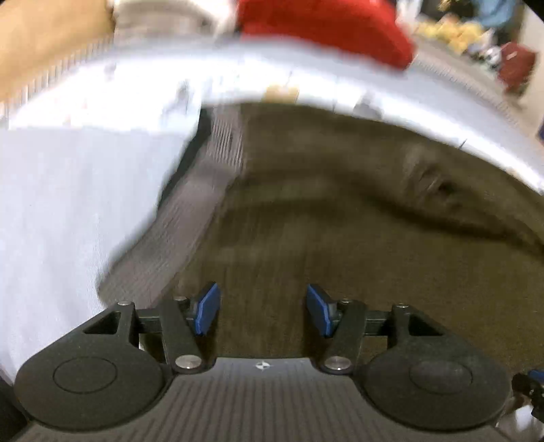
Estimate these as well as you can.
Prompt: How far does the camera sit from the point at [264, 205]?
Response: Roughly 7.8 inches from the viewpoint.

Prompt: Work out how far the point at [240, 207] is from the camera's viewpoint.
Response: Close to 7.7 inches.

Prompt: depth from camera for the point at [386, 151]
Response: It's about 10.8 inches away.

